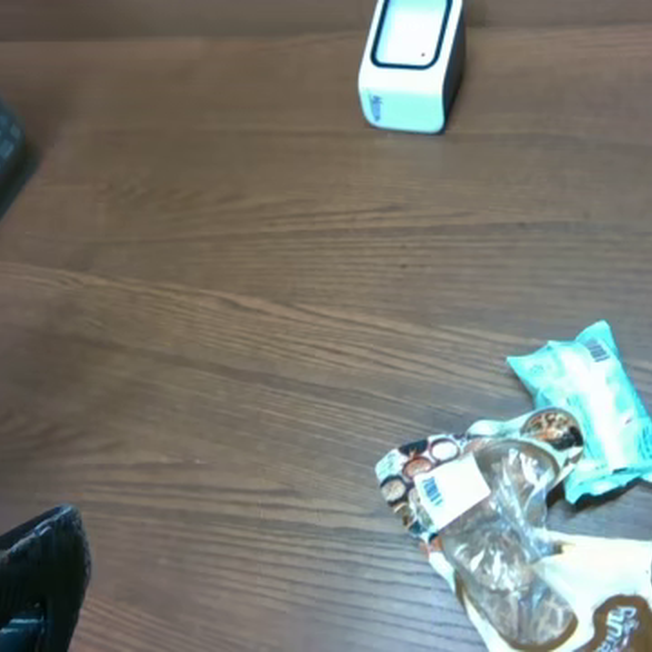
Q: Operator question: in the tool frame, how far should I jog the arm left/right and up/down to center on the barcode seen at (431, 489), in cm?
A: right 4.2 cm, down 20.0 cm
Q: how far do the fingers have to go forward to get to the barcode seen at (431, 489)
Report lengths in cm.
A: roughly 24.7 cm
